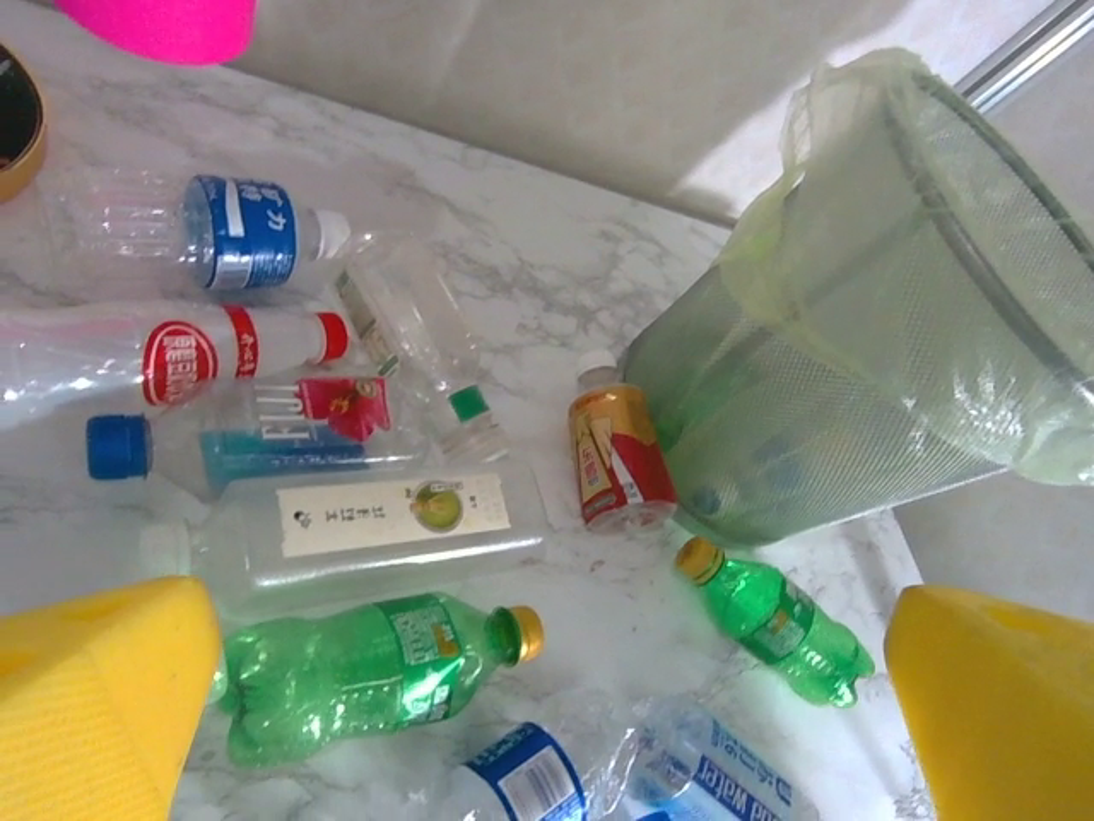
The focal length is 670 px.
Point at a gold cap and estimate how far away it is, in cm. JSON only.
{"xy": [701, 556], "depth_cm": 47.2}
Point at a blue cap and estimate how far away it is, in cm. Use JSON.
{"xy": [120, 440], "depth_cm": 30.2}
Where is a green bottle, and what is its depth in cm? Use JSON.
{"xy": [754, 602], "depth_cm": 46.4}
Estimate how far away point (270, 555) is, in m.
0.301
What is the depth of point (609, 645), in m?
0.441
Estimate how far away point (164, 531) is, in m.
0.305
